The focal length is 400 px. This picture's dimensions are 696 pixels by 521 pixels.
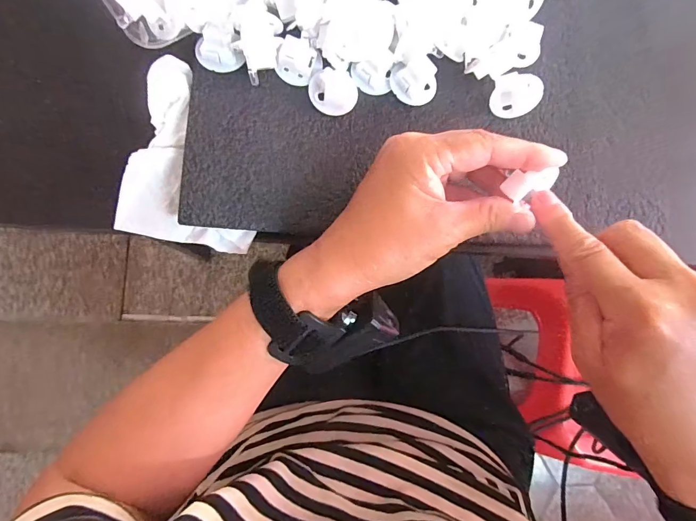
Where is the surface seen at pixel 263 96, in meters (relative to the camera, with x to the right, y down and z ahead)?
(-0.056, -0.109, 0.262)

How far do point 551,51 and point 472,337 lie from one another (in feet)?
0.876

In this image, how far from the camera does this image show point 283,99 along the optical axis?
0.266 meters

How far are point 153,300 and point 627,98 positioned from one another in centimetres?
97.9

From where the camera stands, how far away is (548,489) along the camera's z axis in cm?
97.5

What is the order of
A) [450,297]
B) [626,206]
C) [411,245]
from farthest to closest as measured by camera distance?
[450,297], [626,206], [411,245]

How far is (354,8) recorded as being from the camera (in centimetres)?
25.3

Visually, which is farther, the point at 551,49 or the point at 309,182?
the point at 551,49

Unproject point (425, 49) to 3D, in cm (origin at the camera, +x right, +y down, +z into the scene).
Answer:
(5.2, -14.0, 26.4)

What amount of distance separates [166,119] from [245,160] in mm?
62

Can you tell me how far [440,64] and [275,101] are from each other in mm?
114

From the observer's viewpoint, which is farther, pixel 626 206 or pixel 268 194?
pixel 626 206

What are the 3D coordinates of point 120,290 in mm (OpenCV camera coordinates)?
(-549, 73, 957)

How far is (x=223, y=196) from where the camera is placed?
0.246m

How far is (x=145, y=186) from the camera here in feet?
0.843

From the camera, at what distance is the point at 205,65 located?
25.9 cm

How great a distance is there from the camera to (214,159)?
0.248 metres

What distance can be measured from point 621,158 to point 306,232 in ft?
0.758

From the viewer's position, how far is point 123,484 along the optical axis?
0.229 metres

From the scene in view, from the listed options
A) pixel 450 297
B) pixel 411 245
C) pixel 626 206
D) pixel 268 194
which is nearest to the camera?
pixel 411 245

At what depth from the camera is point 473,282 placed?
1.391 ft

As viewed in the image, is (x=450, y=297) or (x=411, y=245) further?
(x=450, y=297)

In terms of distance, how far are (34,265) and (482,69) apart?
109.3 centimetres
